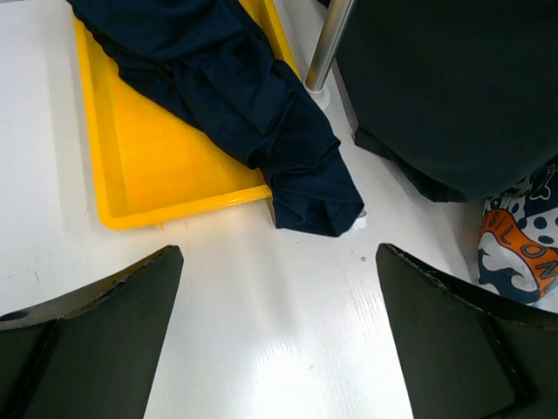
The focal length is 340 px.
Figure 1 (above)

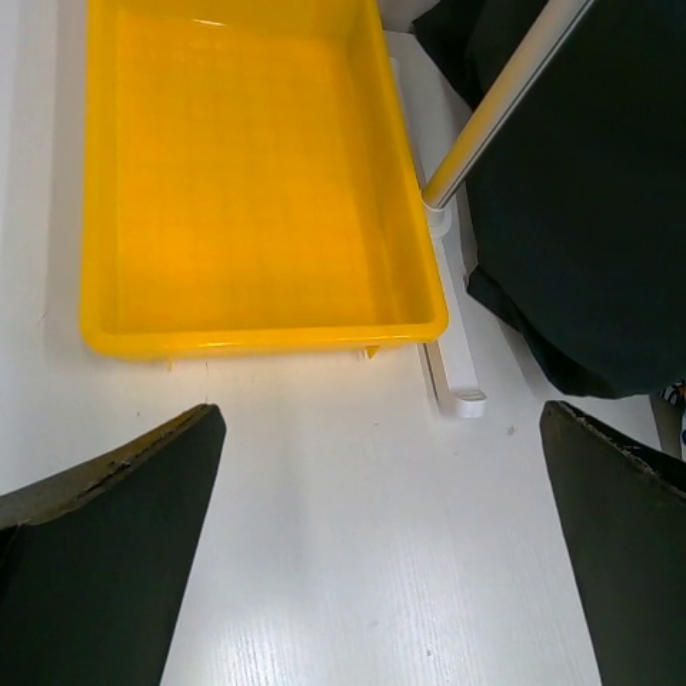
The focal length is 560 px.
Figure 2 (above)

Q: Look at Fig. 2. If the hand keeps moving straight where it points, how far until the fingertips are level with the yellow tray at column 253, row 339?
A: 14.8 centimeters ahead.
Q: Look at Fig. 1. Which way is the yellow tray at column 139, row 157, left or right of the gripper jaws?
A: That's left.
